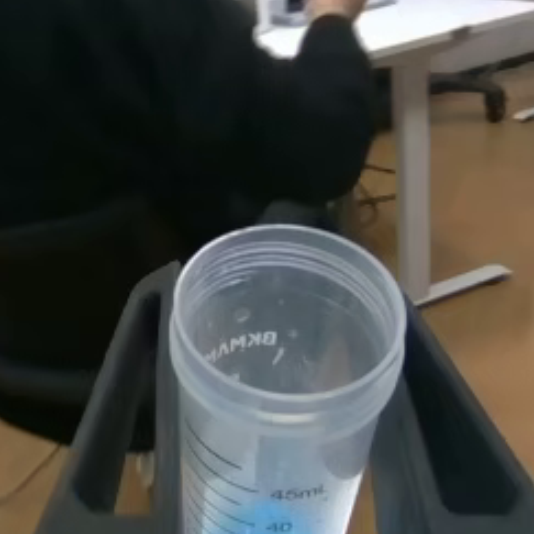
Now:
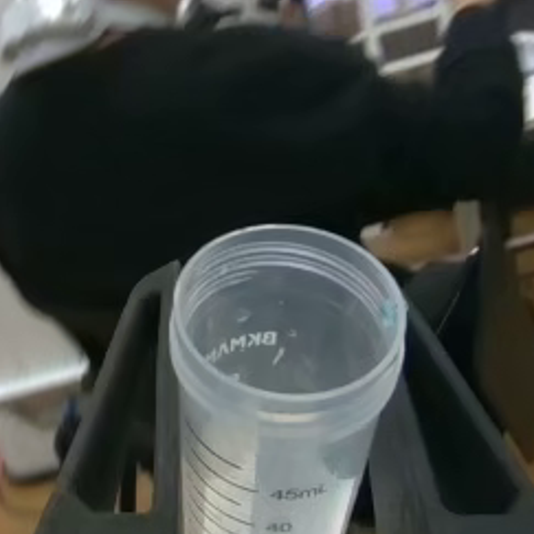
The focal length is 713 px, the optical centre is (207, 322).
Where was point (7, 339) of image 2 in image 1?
out of view
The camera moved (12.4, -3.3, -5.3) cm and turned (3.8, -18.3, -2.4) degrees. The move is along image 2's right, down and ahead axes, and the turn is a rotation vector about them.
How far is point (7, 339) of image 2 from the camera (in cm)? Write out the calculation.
In image 1: out of view, so can't triangulate
Depth ≈ 191.9 cm
